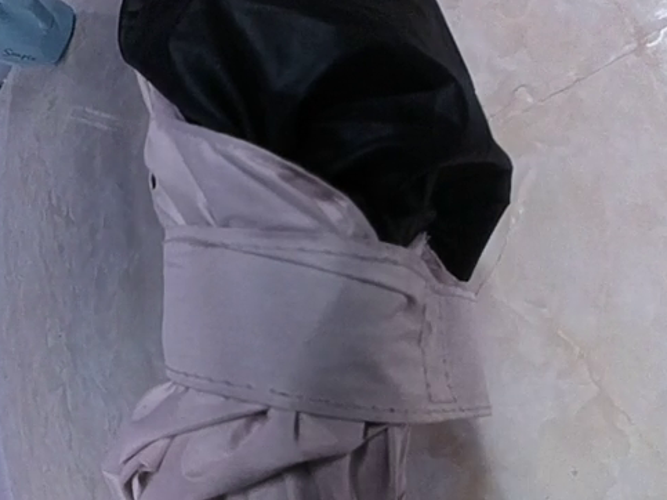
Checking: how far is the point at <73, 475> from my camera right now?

The camera is 30.9 centimeters from the point at <73, 475>.

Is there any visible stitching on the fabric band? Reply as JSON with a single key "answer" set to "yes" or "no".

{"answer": "yes"}

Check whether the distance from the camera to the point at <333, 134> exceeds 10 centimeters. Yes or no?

no

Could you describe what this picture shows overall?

A bundle of pale grayish-pink fabric, gathered by a wide band of similar color, lies on a light marble-patterned surface. Shiny black material bulges out above the band. Part of a light blue object shows in the top left corner.

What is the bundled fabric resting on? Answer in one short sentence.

The bundled fabric is resting on a pale, marble-patterned surface.

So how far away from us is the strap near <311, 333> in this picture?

Roughly 6.8 centimeters from the viewpoint.

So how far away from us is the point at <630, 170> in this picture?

I'd say 13.0 centimeters.

